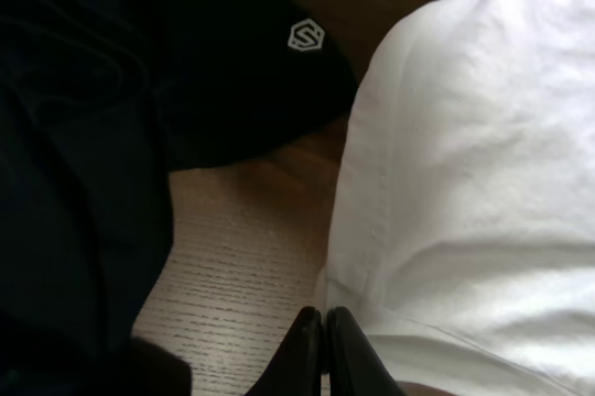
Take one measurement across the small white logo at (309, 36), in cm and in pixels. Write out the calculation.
Real size ≈ 1.7 cm
Endpoints: (291, 32), (323, 39)
Size in pixels = √((323 − 291)² + (39 − 32)²) = 33 px
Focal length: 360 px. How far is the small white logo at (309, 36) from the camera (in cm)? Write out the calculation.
Distance = focal length × real size / size in pixels = 360 × 1.7 / 33 = 18.5 cm
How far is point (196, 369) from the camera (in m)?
0.20
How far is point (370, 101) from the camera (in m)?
0.18
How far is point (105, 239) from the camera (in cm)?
17.5
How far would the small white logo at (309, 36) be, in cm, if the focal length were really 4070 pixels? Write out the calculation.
Distance = focal length × real size / size in pixels = 4070 × 1.7 / 33 = 209.7 cm
